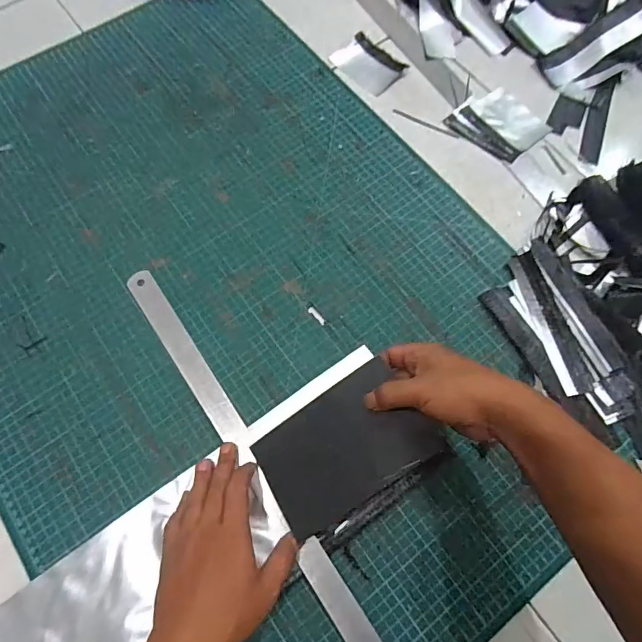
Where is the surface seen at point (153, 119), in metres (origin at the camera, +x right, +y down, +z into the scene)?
(-0.223, -0.269, 0.583)

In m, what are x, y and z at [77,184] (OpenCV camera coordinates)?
(-0.306, -0.171, 0.550)

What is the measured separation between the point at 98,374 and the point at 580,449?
0.450m

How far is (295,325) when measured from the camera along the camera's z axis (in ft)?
1.600

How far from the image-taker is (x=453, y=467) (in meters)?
0.434

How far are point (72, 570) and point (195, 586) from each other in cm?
15.5

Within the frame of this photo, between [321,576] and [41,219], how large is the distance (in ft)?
1.676

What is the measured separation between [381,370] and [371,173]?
0.899 ft

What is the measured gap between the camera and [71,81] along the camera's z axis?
0.611 metres

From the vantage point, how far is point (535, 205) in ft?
1.780

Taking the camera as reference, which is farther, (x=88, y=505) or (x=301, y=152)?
(x=301, y=152)

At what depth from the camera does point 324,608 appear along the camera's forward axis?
1.288 feet

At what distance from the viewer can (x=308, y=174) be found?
560 mm

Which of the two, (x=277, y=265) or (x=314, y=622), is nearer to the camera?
(x=314, y=622)

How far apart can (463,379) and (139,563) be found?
33.6cm

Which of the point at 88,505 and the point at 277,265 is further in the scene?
the point at 277,265

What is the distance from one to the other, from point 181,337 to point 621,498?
0.406 meters

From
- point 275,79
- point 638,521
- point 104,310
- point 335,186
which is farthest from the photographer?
point 275,79

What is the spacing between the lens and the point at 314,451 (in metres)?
0.425

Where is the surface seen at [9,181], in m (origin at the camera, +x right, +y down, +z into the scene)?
(-0.394, -0.176, 0.552)

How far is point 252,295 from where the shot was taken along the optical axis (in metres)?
0.502

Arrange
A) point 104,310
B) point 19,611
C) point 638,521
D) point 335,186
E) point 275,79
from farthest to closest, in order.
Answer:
point 275,79, point 335,186, point 104,310, point 19,611, point 638,521

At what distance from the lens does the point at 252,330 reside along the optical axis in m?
0.487
